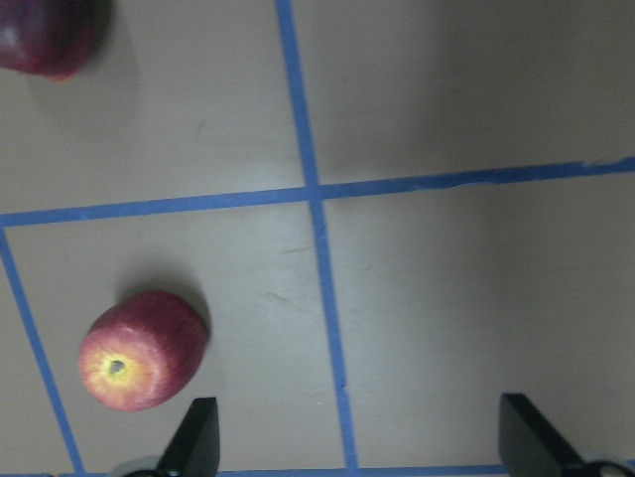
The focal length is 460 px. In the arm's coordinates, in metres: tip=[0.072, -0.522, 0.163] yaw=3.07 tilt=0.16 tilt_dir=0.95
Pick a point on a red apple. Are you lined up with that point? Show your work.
Red apple: at (142, 349)
Where the gripper would land: (359, 261)
Error right in the picture: about -0.138 m
Error up in the picture: about -0.042 m
Picture right, in the arm's axes = (cos(yaw), sin(yaw)) = (cos(3.07), sin(3.07)) = (-0.997, 0.072)
Picture up, in the arm's axes = (-sin(yaw), cos(yaw)) = (-0.072, -0.997)
Move = error right * picture right + error up * picture up = -0.138 * (-0.997, 0.072) + (-0.042) * (-0.072, -0.997) = (0.141, 0.032) m
Target = tip + move = (0.072, -0.522) + (0.141, 0.032) = (0.213, -0.490) m
Distance to move = sqrt(0.141^2 + 0.032^2) = 0.145 m
Lined up (within 0.02 m)? 0.145 >= 0.02, so no
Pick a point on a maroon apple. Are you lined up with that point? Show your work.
Maroon apple: at (50, 36)
Where the gripper would land: (359, 261)
Error right in the picture: about -0.164 m
Error up in the picture: about 0.145 m
Picture right, in the arm's axes = (cos(yaw), sin(yaw)) = (cos(3.07), sin(3.07)) = (-0.997, 0.072)
Picture up, in the arm's axes = (-sin(yaw), cos(yaw)) = (-0.072, -0.997)
Move = error right * picture right + error up * picture up = -0.164 * (-0.997, 0.072) + 0.145 * (-0.072, -0.997) = (0.153, -0.156) m
Target = tip + move = (0.072, -0.522) + (0.153, -0.156) = (0.225, -0.678) m
Distance to move = sqrt(0.153^2 + (-0.156)^2) = 0.219 m
Lined up (within 0.02 m)? 0.219 >= 0.02, so no
